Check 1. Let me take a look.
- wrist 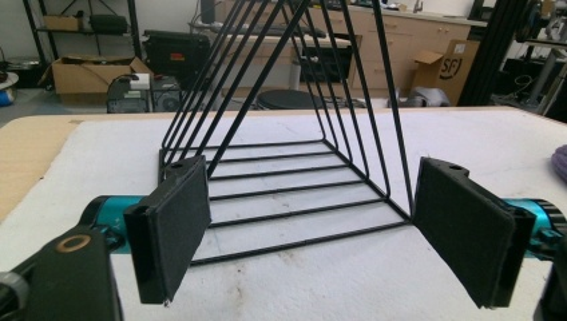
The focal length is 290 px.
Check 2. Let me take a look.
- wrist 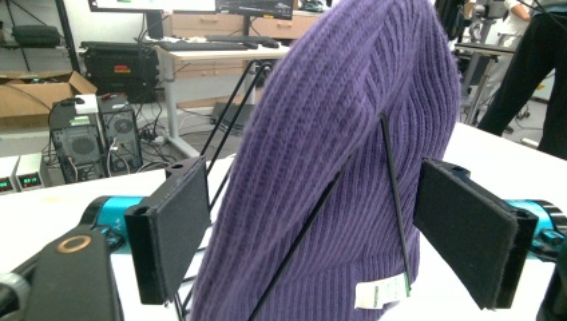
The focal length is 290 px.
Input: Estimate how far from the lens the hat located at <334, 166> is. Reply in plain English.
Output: About 5.0 inches.
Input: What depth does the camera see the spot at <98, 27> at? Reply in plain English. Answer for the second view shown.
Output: Somewhere near 98.6 inches.
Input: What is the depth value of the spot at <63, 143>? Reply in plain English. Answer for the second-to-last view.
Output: That's 12.9 inches.
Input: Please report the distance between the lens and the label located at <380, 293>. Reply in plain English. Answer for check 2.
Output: The depth is 8.8 inches.
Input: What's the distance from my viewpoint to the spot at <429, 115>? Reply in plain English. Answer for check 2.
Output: It's about 6.8 inches away.
